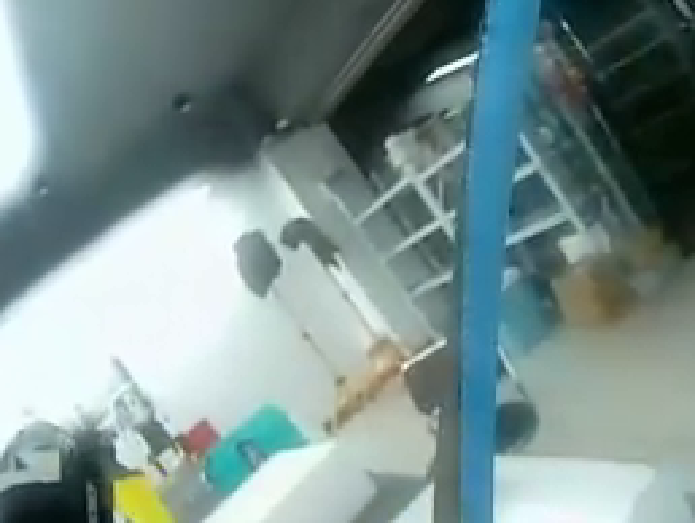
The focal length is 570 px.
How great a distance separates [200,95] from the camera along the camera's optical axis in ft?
15.82

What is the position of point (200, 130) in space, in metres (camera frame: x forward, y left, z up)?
(5.131, 1.404, 1.225)

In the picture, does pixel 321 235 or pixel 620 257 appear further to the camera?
pixel 321 235

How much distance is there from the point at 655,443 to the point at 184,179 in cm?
435.8

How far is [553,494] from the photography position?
0.54 m

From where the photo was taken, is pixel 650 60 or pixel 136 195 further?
pixel 136 195

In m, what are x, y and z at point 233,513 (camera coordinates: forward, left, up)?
(1.177, 0.280, -0.547)

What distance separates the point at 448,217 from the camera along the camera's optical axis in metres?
4.26

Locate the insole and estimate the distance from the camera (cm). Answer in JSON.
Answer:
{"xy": [497, 233], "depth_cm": 8.9}

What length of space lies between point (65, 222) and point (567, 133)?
396.0 cm

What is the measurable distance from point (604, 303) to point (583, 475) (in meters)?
2.79

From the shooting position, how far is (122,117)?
440.3 centimetres

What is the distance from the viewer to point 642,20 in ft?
10.74

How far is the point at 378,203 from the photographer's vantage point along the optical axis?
4.85 m

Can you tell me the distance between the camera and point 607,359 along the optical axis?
106.76 inches

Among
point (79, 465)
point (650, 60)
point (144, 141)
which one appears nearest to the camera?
point (79, 465)

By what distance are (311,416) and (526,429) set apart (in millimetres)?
3477

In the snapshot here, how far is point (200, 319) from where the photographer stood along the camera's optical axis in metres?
4.63
